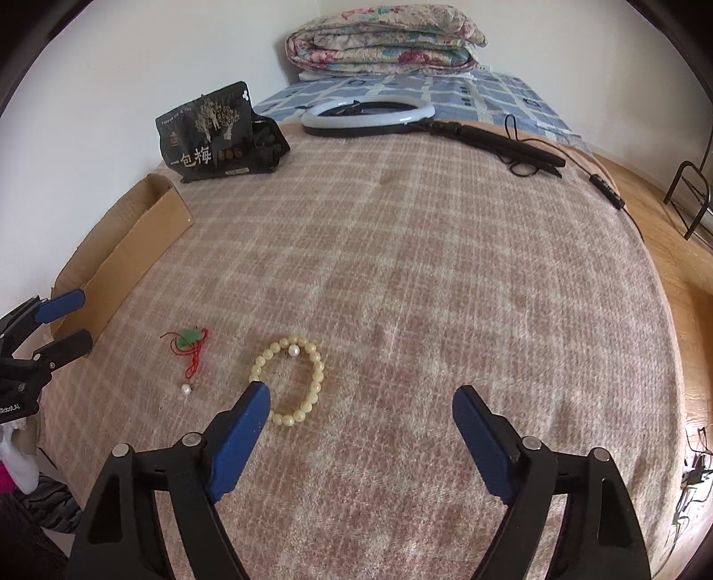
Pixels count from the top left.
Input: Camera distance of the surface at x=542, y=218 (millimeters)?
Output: 235 mm.
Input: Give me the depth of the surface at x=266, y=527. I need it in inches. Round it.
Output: 5 in.
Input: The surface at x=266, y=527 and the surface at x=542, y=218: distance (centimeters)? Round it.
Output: 37 cm.
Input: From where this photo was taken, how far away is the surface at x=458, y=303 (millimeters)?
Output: 196 mm.
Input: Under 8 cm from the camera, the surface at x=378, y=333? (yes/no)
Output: No.
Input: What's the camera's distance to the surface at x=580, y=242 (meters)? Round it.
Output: 0.21 m.
